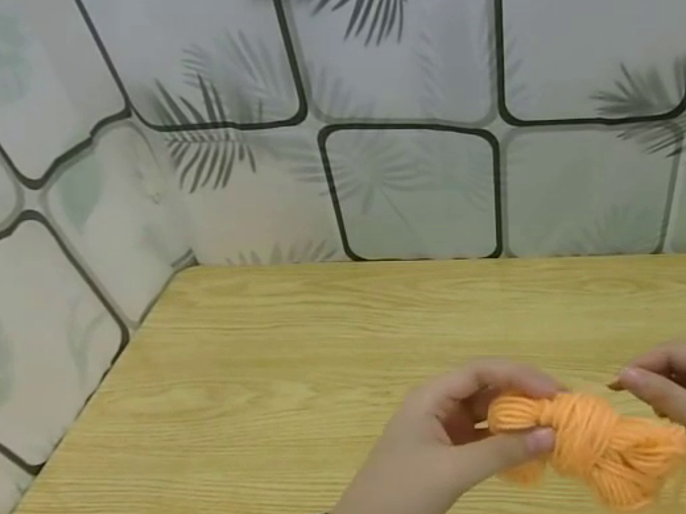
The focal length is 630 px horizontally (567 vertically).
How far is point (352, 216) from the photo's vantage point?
0.757 m

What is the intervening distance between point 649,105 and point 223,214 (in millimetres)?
485

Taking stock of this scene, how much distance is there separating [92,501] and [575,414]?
45.5 centimetres

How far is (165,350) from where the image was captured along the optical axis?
72.1cm

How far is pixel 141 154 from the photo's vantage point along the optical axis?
77.1 centimetres

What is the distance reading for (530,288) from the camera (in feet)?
2.288

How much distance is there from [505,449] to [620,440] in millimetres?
53

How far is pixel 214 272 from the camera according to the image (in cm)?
82.8

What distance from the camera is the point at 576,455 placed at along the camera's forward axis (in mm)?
267

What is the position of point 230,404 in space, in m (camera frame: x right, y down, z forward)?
(-0.103, 0.156, 0.637)

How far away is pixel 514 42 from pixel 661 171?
221 millimetres

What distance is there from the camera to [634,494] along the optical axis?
26.4 centimetres

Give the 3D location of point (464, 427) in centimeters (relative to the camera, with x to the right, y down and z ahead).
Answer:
(6.2, 9.9, 32.3)

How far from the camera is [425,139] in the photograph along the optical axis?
0.675 meters

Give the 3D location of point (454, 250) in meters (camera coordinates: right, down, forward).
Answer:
(0.133, -0.010, 0.759)

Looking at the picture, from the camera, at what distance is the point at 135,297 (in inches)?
30.09

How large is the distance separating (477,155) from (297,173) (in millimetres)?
199
